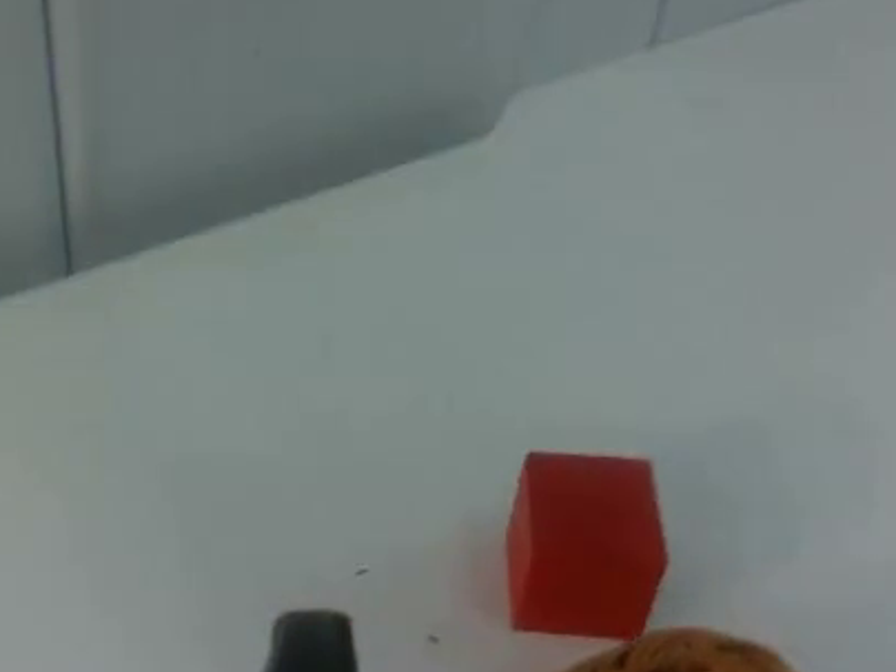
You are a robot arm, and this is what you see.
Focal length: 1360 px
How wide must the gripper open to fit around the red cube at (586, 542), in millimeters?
64 millimeters.
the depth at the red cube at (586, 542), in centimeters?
49.7 centimeters.
